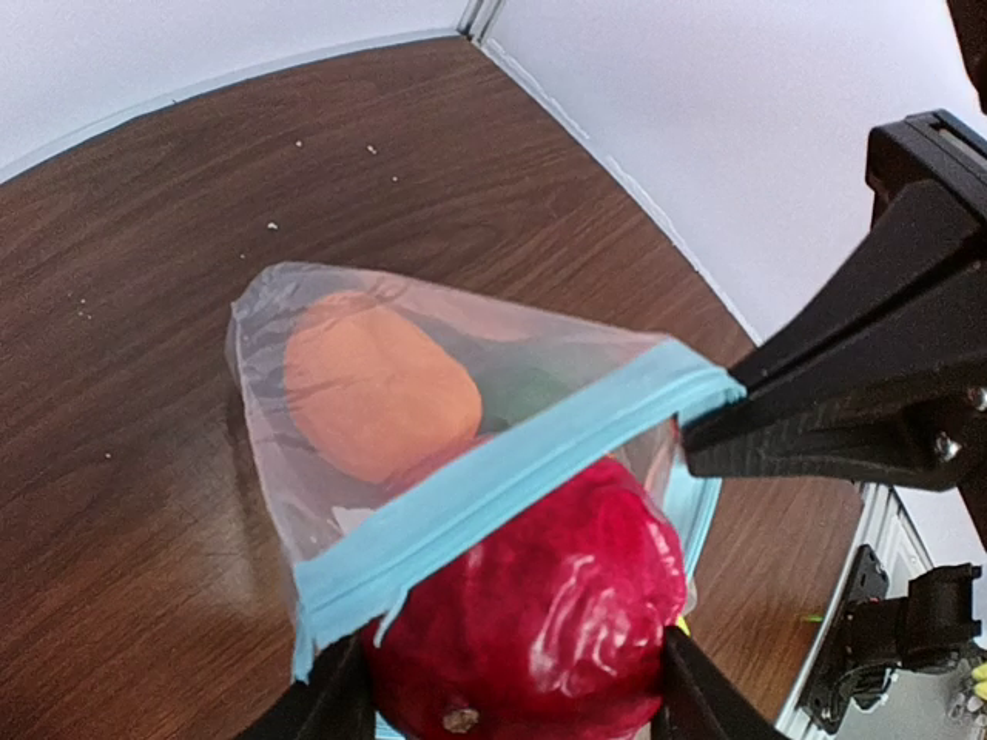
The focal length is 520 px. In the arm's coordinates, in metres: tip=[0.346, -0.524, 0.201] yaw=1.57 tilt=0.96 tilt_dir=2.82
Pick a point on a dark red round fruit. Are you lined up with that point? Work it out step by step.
Dark red round fruit: at (529, 640)
Going straight down, the gripper lands at: (512, 654)
Gap right in the image ≈ -0.009 m, ignoring height (the point only appears right of the landing spot because of the viewpoint)
Gap up in the image ≈ 0.004 m
Image right, in the arm's axes = (cos(yaw), sin(yaw)) = (cos(1.57), sin(1.57)) = (0.001, 1.000)
Image up, in the arm's axes = (-sin(yaw), cos(yaw)) = (-1.000, 0.001)
Move = gap right * image right + gap up * image up = -0.009 * (0.001, 1.000) + 0.004 * (-1.000, 0.001) = (-0.004, -0.009) m
Goal = tip + move = (0.346, -0.524) + (-0.004, -0.009) = (0.342, -0.533) m
Distance to move = sqrt((-0.004)^2 + (-0.009)^2) = 0.010 m
Lined up (within 0.02 m)? 0.010 < 0.02, so yes
